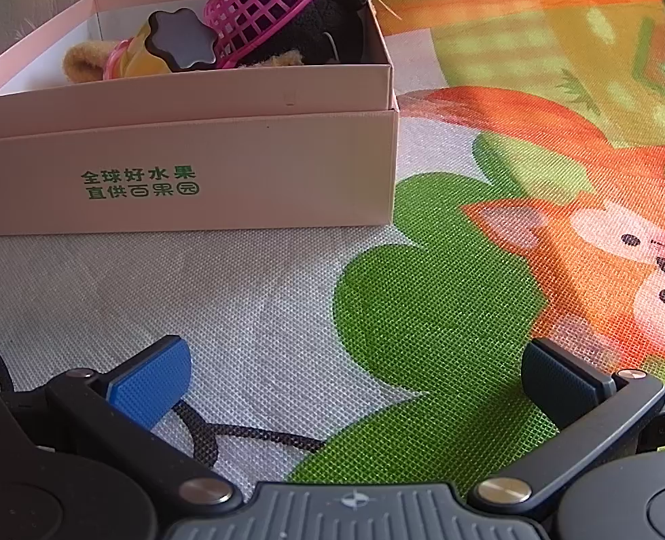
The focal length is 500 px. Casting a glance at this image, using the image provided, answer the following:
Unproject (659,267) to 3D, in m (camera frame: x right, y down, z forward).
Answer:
(0.136, 0.002, 0.181)

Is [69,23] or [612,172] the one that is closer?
[612,172]

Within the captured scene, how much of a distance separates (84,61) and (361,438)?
0.236 m

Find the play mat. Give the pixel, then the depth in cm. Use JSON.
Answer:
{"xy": [280, 308], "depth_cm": 17.3}

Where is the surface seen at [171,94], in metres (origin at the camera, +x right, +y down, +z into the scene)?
(-0.056, -0.059, 0.160)

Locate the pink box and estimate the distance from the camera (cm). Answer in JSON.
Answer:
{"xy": [185, 166], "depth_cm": 17.8}

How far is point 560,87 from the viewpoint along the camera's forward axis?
11.51 inches

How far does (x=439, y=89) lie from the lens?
30.2 centimetres

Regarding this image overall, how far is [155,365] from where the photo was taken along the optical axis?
112 mm

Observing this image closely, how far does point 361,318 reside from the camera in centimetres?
16.9

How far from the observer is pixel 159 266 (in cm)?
18.7

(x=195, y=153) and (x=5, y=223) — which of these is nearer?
(x=195, y=153)

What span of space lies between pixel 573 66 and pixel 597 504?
1.081 ft

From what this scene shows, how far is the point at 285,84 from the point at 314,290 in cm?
7.1

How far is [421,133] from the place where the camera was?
0.848 feet

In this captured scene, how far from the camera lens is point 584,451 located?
0.213 feet

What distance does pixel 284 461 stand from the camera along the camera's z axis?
133mm

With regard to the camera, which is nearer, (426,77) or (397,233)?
(397,233)

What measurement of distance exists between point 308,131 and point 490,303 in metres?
0.088
